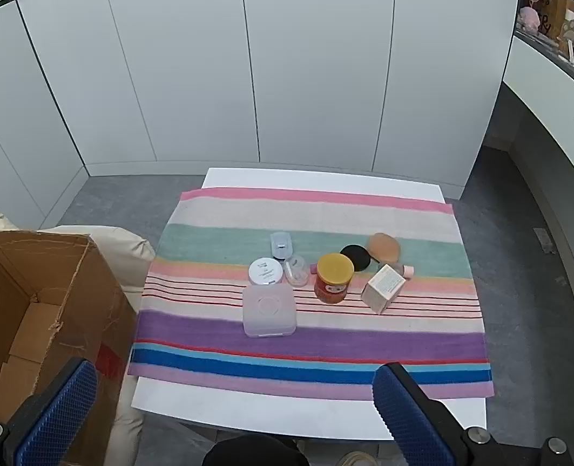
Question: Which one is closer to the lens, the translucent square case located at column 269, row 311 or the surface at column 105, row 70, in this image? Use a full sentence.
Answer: Between the translucent square case located at column 269, row 311 and the surface at column 105, row 70, the lens is nearest to the translucent square case located at column 269, row 311.

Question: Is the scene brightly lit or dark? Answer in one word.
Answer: Bright

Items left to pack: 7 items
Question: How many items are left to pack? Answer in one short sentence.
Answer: There are 7 items left to pack.

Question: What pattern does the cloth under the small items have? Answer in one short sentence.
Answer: The cloth has multicoloured stripes.

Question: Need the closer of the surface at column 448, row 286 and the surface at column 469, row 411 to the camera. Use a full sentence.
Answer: Of the two, the surface at column 448, row 286 and the surface at column 469, row 411, the one nearest the camera is the surface at column 469, row 411.

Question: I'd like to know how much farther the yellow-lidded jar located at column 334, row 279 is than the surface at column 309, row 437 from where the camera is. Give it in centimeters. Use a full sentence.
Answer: Taking the surface at column 309, row 437 as the reference, the yellow-lidded jar located at column 334, row 279 is farther away by 9.9 cm.

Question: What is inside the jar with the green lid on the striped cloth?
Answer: The jar's lid is yellow, not green.

